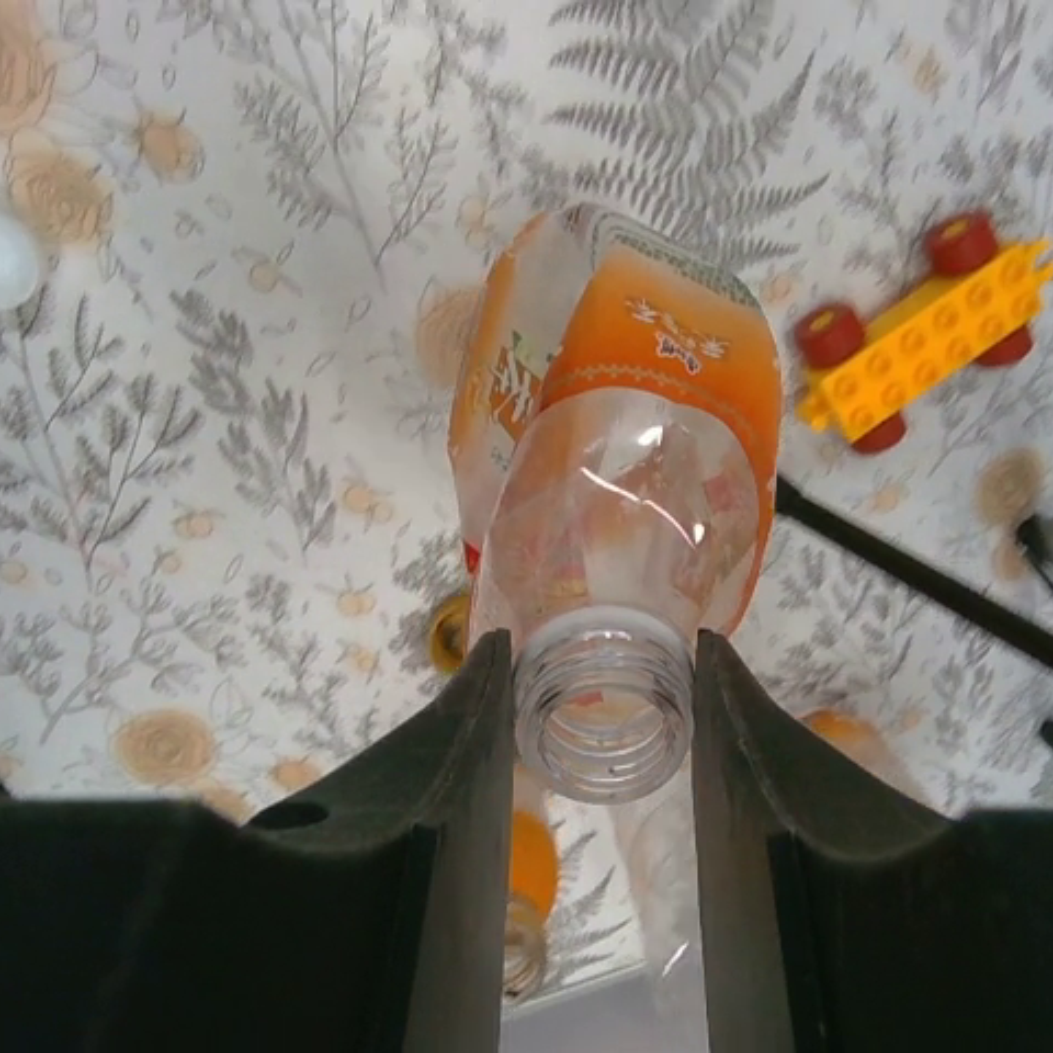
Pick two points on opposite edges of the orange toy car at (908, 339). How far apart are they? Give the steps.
Physical size ≈ 11.9 cm
Edges: (799, 414), (1048, 245)
Apparent size = √((1048 − 799)² + (414 − 245)²) = 301 px
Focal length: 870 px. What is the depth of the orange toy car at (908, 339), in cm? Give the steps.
Distance from the camera = focal length × physical size / apparent size = 870 × 11.9 / 301 = 34.4 cm
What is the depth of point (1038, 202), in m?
0.359
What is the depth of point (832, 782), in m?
0.082
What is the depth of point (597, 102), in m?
0.302
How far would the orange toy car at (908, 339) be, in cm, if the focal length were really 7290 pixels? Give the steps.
Distance from the camera = focal length × physical size / apparent size = 7290 × 11.9 / 301 = 288.2 cm
